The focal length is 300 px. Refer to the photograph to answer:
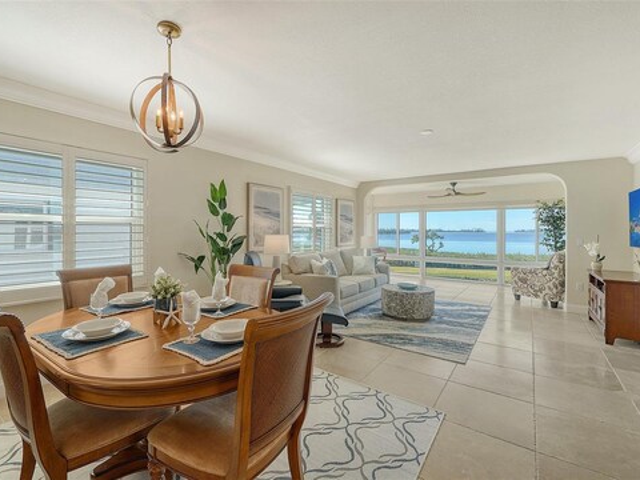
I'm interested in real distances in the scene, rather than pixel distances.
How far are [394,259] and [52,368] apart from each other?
8450 mm

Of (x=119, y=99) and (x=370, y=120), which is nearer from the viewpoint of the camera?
(x=119, y=99)

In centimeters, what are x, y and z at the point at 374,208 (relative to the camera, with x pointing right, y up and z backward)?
(155, 93, -916)

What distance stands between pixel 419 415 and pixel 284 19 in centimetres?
274

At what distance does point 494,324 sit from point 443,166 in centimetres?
273

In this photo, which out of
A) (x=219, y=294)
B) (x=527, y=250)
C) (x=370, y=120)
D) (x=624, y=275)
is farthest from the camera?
(x=527, y=250)

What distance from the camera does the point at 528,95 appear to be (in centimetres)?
273

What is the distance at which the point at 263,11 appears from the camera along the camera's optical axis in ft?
5.32

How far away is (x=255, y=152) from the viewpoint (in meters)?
4.53

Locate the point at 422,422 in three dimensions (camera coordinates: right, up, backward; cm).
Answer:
(70, -128, -219)

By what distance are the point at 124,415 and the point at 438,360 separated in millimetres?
2842

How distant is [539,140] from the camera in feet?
13.3

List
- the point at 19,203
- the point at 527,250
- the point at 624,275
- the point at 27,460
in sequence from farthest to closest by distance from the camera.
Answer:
the point at 527,250 > the point at 624,275 > the point at 19,203 > the point at 27,460

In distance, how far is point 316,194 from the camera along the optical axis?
5.98 meters

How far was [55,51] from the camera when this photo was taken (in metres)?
1.91

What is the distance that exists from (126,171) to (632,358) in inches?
221

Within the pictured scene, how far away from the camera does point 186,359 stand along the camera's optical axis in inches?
47.9

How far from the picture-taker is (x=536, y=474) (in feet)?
5.78

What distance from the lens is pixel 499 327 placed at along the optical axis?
14.4 feet

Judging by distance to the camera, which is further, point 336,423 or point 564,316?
point 564,316

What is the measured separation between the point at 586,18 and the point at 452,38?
0.66 meters

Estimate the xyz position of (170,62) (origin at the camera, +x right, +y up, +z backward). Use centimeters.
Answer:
(-101, 119, -196)

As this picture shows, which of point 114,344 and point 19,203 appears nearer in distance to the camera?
point 114,344
